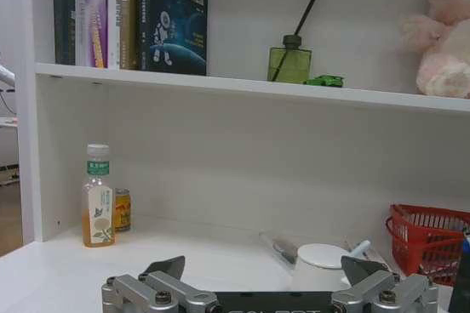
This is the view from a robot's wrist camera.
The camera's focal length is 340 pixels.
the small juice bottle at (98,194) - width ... 5.8 cm
